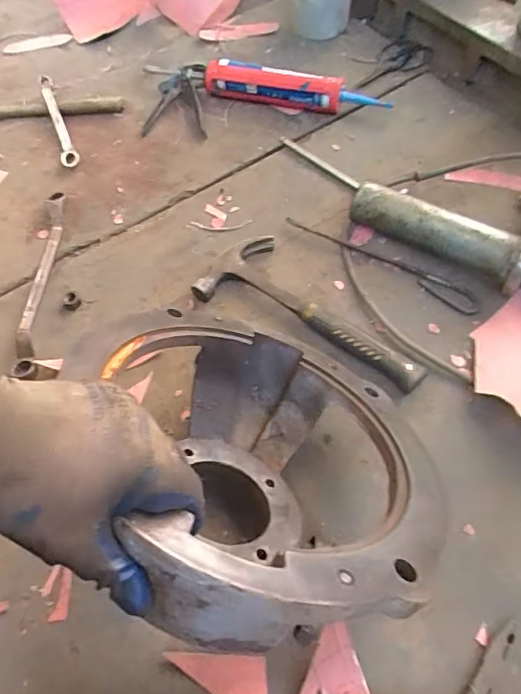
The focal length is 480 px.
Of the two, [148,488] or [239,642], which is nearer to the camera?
[148,488]

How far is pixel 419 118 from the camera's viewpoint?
0.822 metres

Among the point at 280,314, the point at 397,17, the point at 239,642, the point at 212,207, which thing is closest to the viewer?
the point at 239,642

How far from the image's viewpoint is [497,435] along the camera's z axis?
554 mm

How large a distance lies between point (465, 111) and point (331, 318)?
1.625 ft

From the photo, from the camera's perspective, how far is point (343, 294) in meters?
0.671

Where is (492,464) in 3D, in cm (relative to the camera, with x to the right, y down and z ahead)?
(26.1, 13.1, 54.4)

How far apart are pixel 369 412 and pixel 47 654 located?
15.86 inches

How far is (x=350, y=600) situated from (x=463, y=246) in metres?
0.499

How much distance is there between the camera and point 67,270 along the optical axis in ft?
2.351

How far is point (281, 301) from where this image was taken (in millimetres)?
657

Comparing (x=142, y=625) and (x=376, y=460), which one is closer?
(x=142, y=625)

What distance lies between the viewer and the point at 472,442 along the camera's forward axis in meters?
0.556

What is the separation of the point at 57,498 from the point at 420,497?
0.286 m

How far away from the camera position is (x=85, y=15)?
108.8cm

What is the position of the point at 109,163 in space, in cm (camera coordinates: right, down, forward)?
(-26.1, -31.7, 83.6)

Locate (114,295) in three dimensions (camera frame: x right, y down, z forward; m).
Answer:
(-0.208, -0.073, 0.687)

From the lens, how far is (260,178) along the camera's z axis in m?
0.785

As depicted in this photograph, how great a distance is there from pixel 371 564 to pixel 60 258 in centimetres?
62.0

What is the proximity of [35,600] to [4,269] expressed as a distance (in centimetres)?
46.5

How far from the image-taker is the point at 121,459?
258mm

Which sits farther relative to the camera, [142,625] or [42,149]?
[42,149]

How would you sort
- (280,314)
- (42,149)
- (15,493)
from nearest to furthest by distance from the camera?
(15,493) → (280,314) → (42,149)
